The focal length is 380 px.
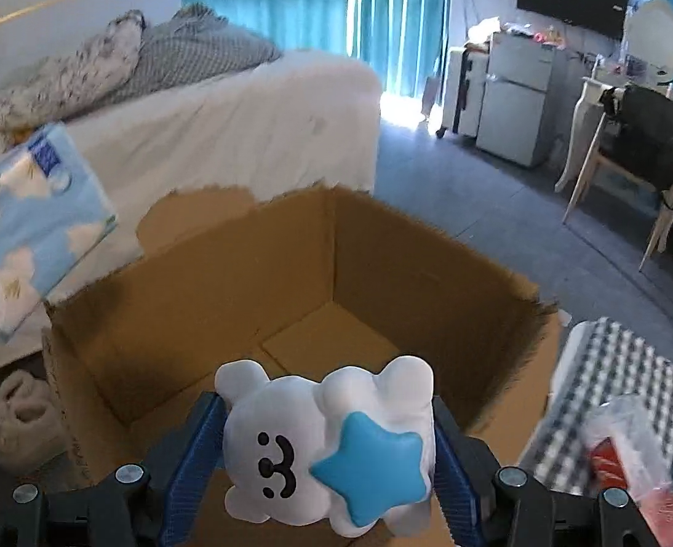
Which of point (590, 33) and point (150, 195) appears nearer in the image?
point (150, 195)

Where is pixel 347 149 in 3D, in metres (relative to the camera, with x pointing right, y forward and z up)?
(0.041, 1.314, 0.446)

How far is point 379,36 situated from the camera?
282.6 centimetres

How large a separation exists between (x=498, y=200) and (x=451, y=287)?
64.30 inches

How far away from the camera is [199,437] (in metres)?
0.085

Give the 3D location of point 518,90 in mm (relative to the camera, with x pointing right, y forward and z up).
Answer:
(1066, 1860, 1088)

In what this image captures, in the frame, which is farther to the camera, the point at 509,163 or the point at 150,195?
the point at 509,163

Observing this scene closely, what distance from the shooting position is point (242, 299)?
33.9 centimetres

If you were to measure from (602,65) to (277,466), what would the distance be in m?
2.435

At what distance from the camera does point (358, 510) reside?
76 millimetres

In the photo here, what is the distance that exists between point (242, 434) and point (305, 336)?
0.305m

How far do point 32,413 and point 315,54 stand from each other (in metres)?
1.541

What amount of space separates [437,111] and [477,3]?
0.928m

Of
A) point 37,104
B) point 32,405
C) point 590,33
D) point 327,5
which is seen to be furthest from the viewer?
point 327,5

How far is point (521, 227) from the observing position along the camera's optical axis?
1542 millimetres

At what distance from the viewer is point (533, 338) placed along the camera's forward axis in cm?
21.8

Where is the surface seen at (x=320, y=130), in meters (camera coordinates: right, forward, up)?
(-0.048, 1.188, 0.472)

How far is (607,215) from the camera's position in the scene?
5.614 feet

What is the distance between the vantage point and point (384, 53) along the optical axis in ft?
9.486

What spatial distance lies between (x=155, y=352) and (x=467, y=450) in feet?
0.908

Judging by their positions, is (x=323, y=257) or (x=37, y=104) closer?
(x=323, y=257)

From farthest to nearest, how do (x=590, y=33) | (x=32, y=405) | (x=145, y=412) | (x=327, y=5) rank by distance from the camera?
(x=327, y=5) → (x=590, y=33) → (x=32, y=405) → (x=145, y=412)

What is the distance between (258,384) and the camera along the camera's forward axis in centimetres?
10.4
